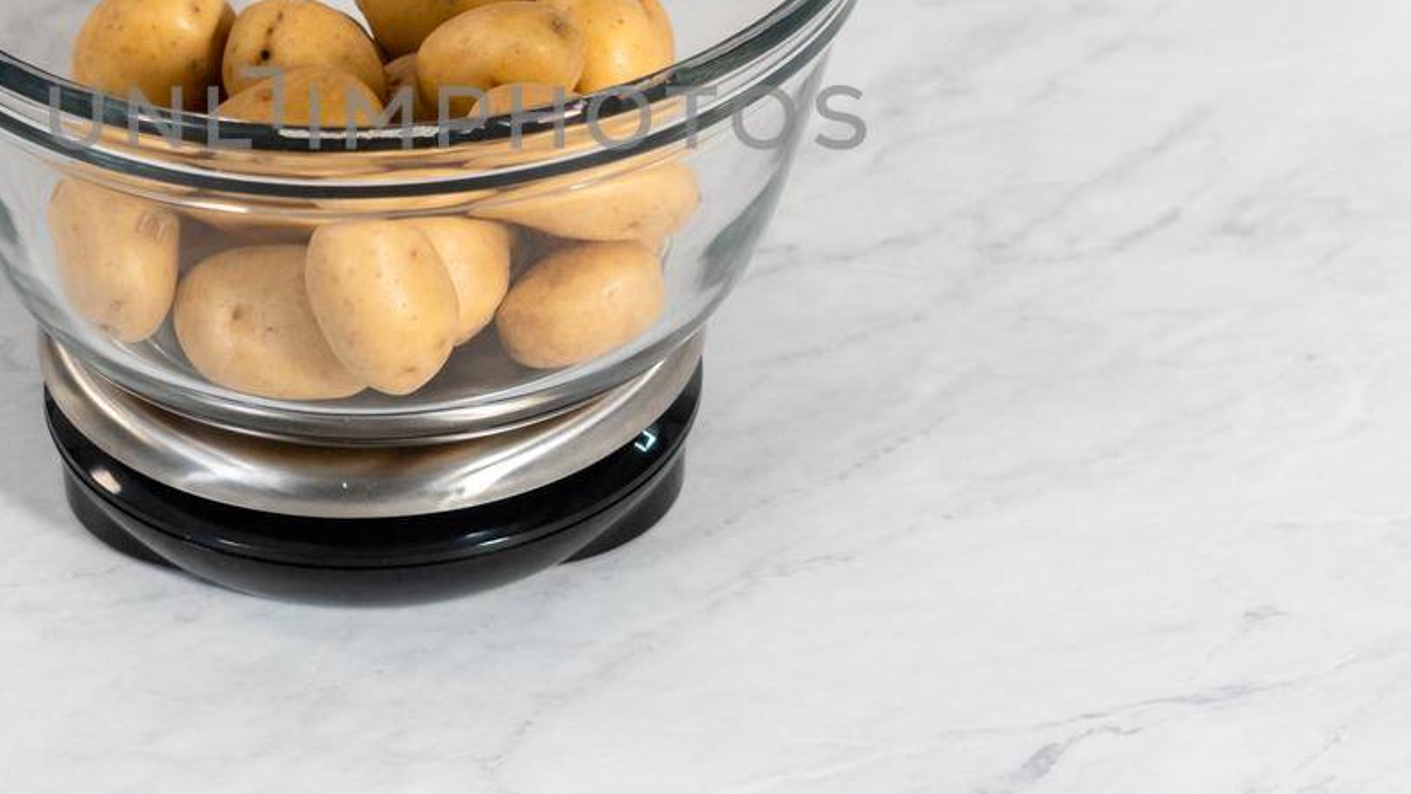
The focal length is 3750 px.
### I need the length of the kitchen scale.
6.2 inches

### Please, the length of the yellow potato @ (607, 205)?
2.1 inches

### What's the z-distance of the kitchen scale from the camera?
37.7 inches

